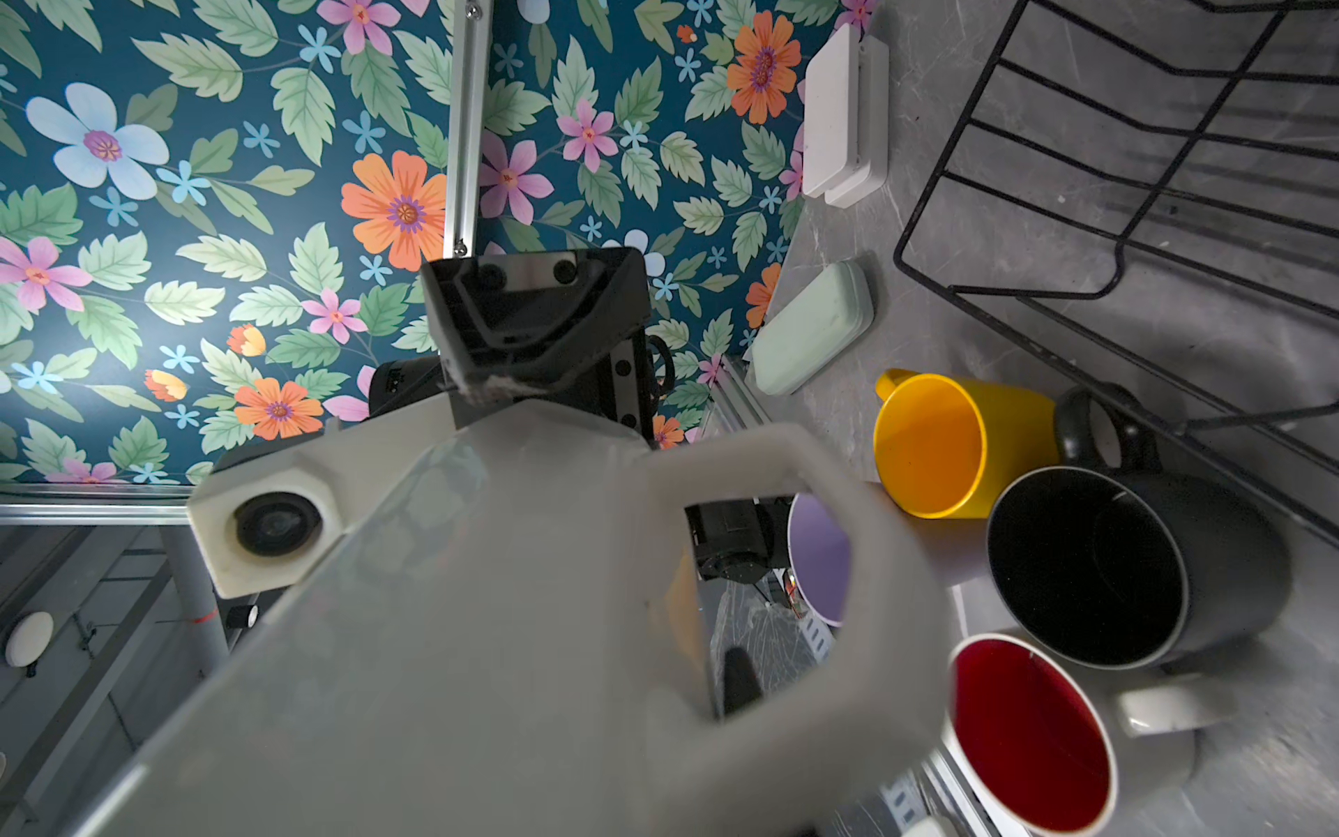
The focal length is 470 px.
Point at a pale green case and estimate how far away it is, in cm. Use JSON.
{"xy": [825, 318], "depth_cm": 46.3}
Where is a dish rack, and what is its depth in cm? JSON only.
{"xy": [1188, 268], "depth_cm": 25.3}
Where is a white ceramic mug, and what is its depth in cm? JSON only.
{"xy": [1076, 739], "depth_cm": 26.5}
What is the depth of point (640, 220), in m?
0.61
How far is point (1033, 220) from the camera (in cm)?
33.0
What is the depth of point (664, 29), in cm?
51.7
